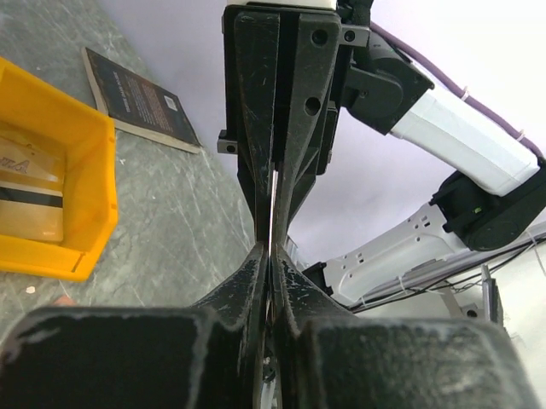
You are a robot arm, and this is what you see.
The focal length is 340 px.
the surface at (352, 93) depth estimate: 26.0 centimeters
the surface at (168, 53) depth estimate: 69.5 centimeters
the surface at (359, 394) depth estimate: 3.0 centimeters
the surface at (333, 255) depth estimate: 86.1 centimeters
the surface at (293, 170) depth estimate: 17.1 centimeters
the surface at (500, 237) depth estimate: 39.3 centimeters
